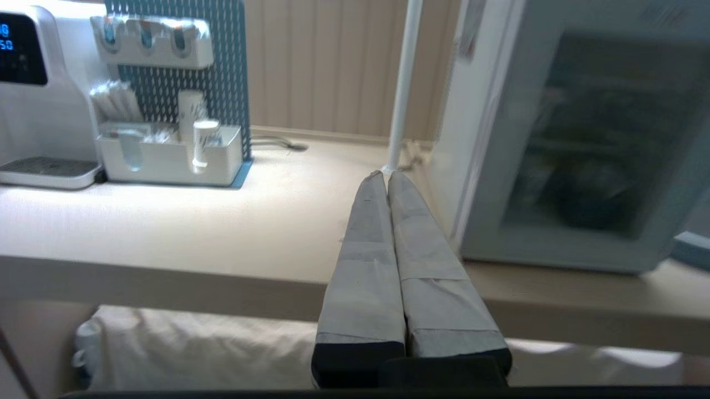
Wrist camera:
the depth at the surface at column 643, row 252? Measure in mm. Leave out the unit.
649

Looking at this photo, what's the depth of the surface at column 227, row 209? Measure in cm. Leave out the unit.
76.3

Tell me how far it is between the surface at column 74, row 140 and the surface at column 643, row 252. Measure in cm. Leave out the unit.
119.8

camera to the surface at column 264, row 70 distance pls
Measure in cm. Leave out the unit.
110.2

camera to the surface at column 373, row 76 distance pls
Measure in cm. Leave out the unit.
110.3

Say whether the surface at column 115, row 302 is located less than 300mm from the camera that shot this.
Nope

